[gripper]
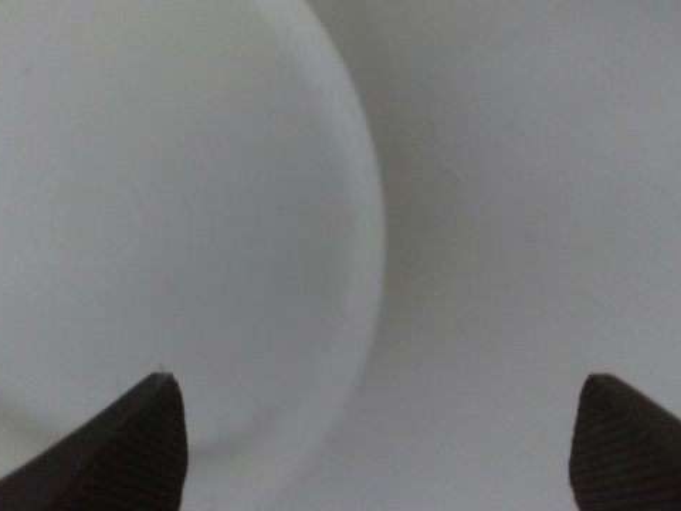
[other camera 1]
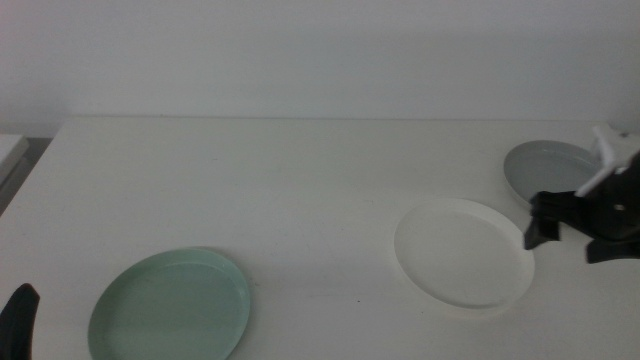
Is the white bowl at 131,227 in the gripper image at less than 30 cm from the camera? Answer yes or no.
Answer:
yes
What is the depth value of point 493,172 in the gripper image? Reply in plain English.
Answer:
About 17.7 cm.
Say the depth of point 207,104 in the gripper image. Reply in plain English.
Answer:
Somewhere near 18.7 cm.
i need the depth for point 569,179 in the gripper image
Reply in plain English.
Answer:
About 17.4 cm.
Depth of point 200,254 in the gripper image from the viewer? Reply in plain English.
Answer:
Estimated at 19.2 cm.
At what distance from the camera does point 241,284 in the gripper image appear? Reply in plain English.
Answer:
19.0 cm.
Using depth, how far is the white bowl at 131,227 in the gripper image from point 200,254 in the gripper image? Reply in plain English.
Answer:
Somewhere around 2.4 cm.
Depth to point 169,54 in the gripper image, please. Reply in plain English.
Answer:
Around 18.8 cm.
